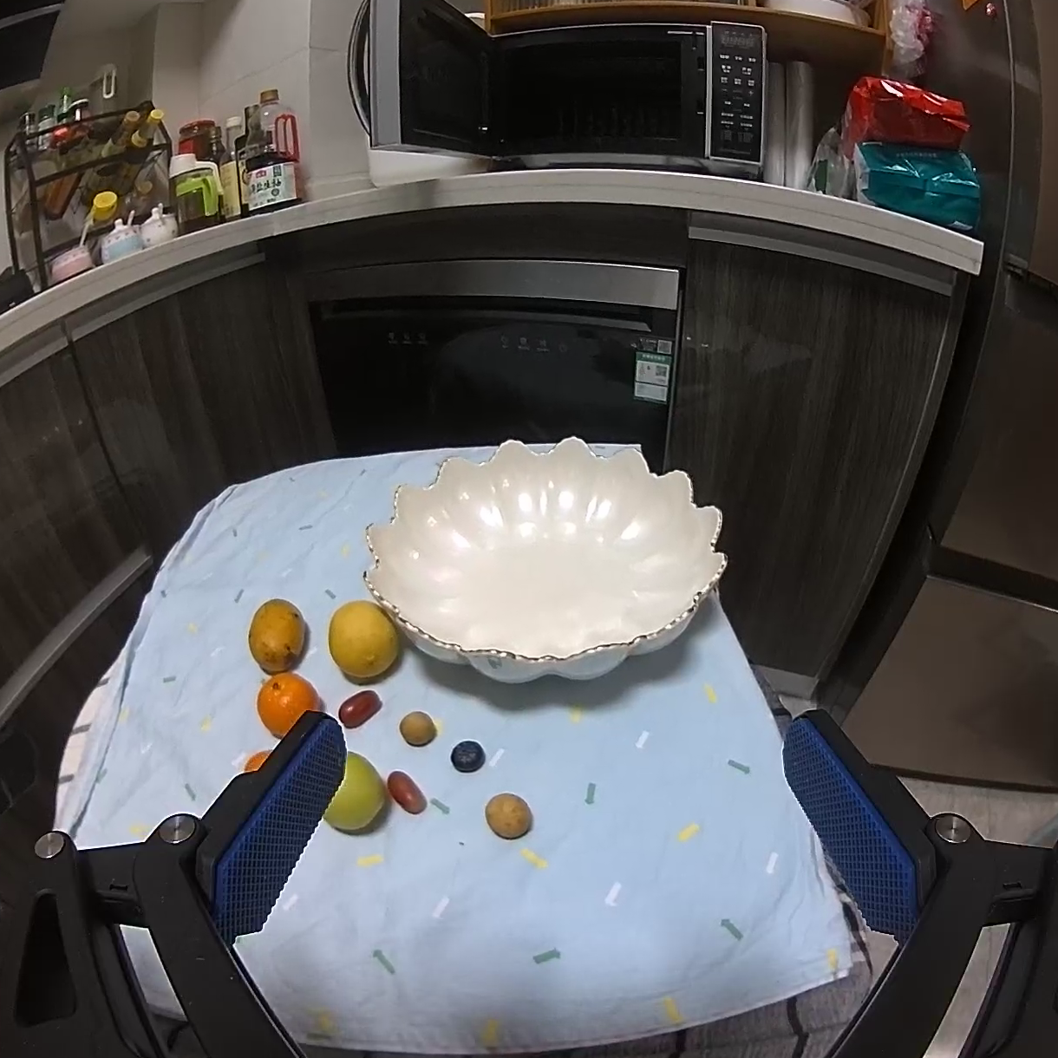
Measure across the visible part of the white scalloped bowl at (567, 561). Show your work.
Physical size ≈ 27.0 cm
Edge pixels: (370, 568), (716, 552)
Size in pixels = √((716 - 370)² + (568 - 552)²) = 346 px
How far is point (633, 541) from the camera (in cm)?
48.5
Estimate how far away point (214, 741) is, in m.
0.323
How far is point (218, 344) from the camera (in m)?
0.633
